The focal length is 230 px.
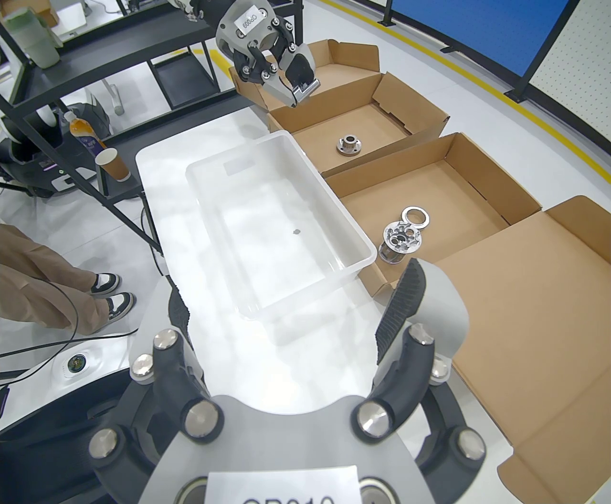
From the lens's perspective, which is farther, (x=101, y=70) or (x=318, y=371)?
(x=101, y=70)

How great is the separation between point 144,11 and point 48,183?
4.843ft

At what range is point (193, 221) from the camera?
0.452m

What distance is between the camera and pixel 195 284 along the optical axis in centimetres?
39.1

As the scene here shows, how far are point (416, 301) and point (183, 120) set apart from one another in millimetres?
1373

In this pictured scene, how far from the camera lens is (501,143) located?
4.403 ft

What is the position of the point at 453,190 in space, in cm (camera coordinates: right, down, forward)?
(31.4, -12.4, 45.4)

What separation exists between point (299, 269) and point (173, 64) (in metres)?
2.832

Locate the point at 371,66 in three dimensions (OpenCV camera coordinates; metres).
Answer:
(0.191, -0.495, 0.580)

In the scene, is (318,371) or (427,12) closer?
(318,371)

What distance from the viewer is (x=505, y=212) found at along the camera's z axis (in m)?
0.406

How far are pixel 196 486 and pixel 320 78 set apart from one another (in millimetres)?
784

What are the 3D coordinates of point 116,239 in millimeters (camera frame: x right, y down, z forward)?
(-1006, -64, 1233)

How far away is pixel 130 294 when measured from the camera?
993 millimetres

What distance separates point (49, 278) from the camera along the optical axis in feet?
2.698

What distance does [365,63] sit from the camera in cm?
59.1

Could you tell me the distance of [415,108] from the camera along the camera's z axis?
510mm

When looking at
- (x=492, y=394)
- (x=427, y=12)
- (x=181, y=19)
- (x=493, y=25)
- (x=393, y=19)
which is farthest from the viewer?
(x=393, y=19)

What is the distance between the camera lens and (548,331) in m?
0.247

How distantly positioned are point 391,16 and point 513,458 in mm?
3243

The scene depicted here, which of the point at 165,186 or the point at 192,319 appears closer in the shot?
the point at 192,319

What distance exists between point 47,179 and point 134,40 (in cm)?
150.5

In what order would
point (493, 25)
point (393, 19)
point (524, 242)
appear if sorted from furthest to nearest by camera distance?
point (393, 19), point (493, 25), point (524, 242)
